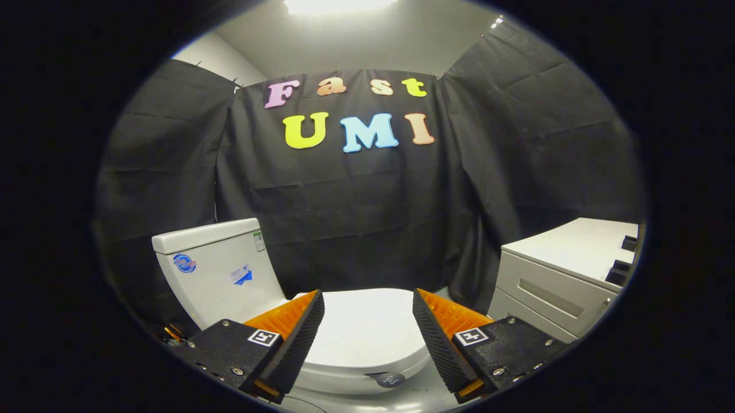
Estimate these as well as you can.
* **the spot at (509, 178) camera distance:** 82 centimetres
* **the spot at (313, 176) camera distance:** 111 centimetres
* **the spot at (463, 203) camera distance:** 120 centimetres
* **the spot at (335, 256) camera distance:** 111 centimetres
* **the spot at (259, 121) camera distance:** 102 centimetres
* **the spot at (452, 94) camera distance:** 119 centimetres
